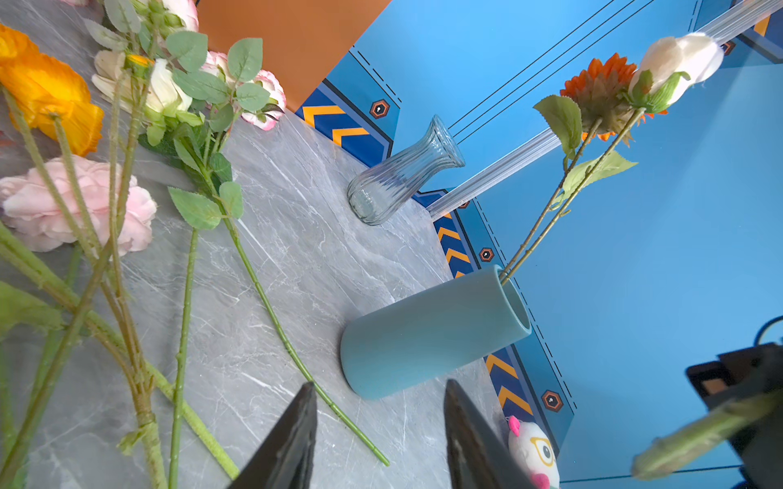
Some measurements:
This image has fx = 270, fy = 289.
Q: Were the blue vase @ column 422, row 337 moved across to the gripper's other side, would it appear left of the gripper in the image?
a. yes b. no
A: a
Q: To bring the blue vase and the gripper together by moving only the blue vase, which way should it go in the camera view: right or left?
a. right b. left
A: b
